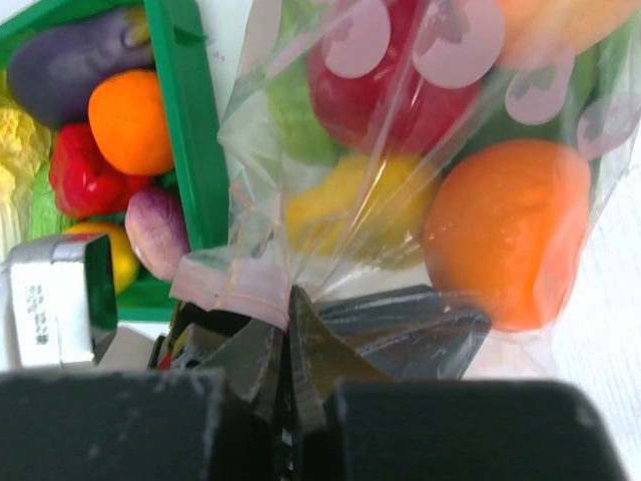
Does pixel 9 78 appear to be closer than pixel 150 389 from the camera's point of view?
No

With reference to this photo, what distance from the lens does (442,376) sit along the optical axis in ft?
0.579

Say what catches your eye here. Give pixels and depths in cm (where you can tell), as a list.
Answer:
- zip-top bag (427,150)
- red apple (377,90): 18.2 cm

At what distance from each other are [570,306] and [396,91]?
164 mm

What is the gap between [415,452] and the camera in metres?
0.030

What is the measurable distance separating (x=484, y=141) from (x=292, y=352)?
0.478 ft

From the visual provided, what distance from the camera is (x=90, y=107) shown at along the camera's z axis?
282 millimetres

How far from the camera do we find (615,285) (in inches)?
9.57

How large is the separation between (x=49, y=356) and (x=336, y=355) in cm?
11.3

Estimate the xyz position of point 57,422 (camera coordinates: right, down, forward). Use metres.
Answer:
(-0.019, 0.013, 0.030)

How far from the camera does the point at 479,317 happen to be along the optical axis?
7.39 inches

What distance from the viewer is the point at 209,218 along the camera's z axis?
0.289 m

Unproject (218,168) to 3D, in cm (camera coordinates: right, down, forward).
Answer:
(-7.7, -5.4, 31.6)

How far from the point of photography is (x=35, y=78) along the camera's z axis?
298mm

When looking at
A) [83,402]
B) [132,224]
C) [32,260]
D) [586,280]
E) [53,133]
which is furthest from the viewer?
[53,133]

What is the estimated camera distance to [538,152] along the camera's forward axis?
18.9cm

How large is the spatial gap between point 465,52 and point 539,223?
7.5 centimetres

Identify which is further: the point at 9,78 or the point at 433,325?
the point at 9,78
